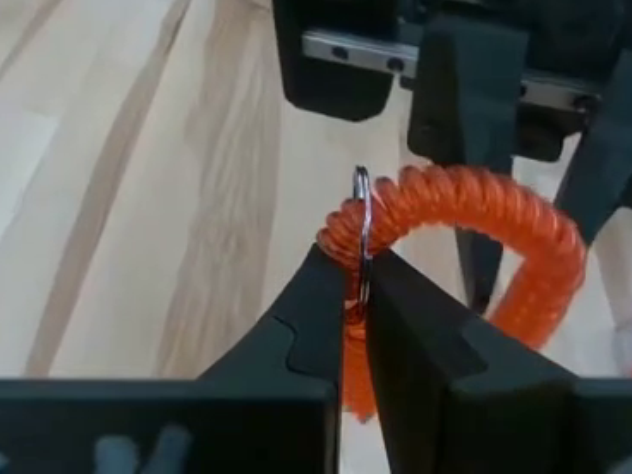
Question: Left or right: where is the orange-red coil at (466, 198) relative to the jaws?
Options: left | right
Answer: right

